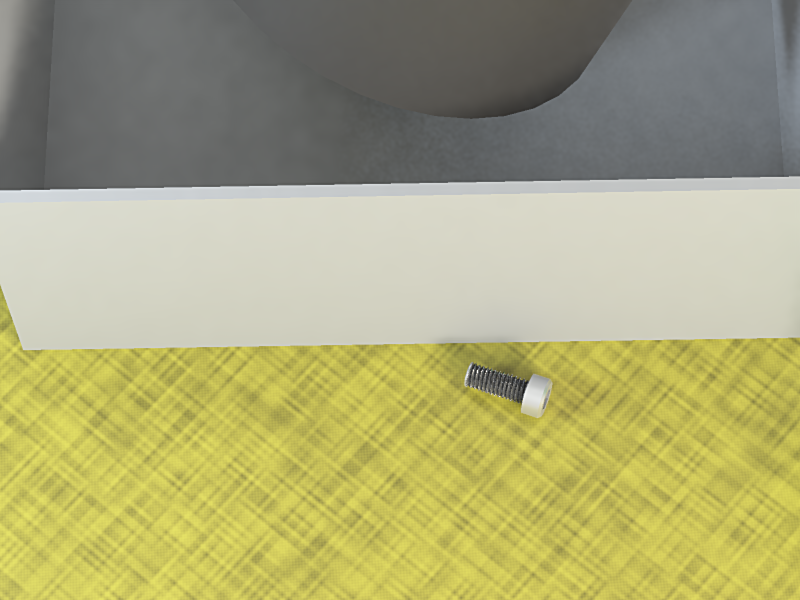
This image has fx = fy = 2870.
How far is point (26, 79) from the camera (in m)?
1.092
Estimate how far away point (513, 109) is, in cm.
103.5
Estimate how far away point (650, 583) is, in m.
1.054
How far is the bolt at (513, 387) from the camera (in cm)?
111.4
